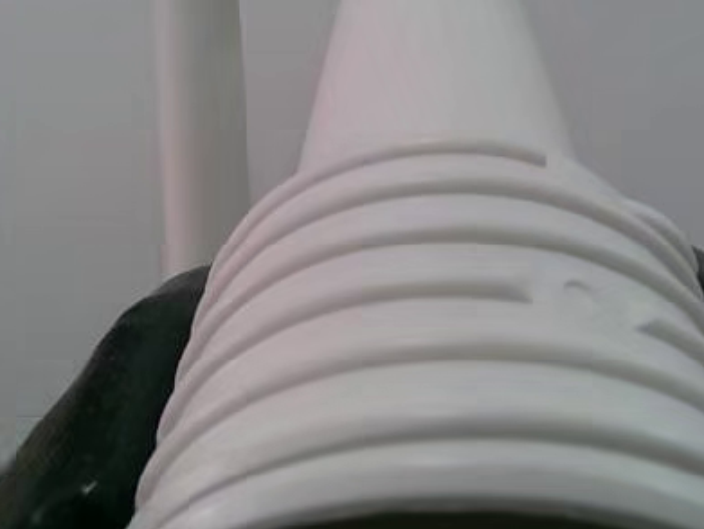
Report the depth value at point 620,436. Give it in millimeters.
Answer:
In this image, the depth of point 620,436 is roughly 55 millimeters.
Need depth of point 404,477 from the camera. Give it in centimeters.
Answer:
The range from the camera to point 404,477 is 5.4 centimeters.
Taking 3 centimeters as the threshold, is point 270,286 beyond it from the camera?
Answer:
Yep
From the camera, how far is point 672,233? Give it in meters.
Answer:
The distance from the camera to point 672,233 is 0.069 meters.
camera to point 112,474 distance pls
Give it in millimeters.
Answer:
The distance between the lens and point 112,474 is 63 millimeters.
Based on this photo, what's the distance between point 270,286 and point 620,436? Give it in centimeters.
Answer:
The distance of point 270,286 from point 620,436 is about 3.0 centimeters.
